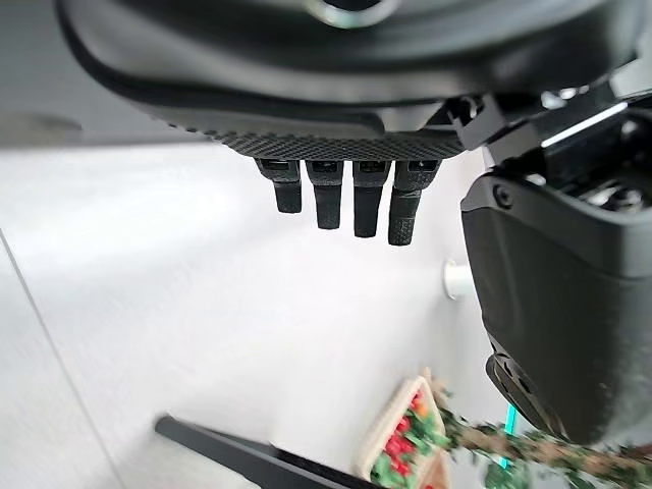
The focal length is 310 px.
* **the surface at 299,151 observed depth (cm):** 8.8
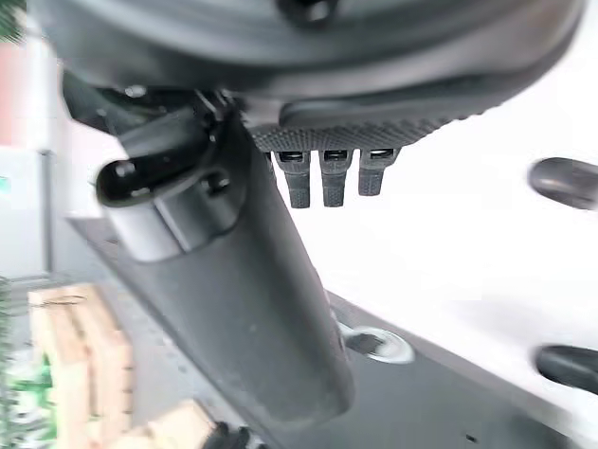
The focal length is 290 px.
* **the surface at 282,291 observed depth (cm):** 6.8
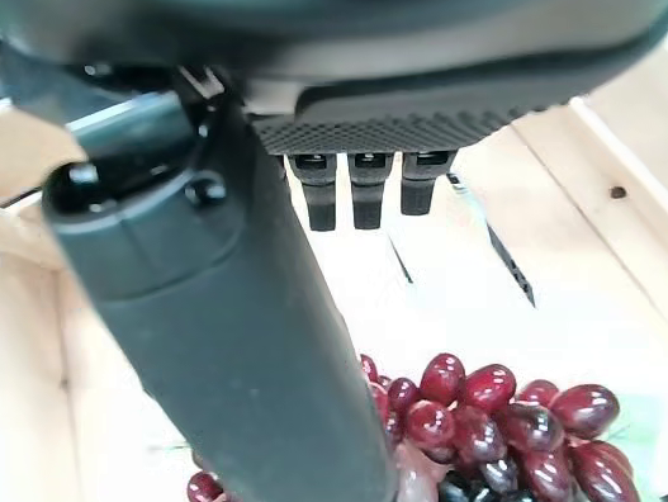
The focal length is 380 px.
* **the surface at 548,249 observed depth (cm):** 22.4
